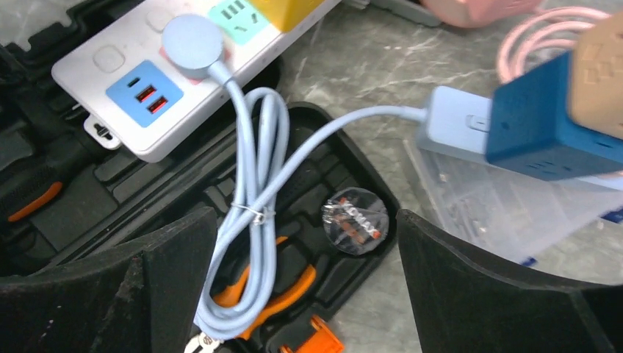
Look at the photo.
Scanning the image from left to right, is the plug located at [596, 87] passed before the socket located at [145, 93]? no
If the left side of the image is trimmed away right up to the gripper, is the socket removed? yes
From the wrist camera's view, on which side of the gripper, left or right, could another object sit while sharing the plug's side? right
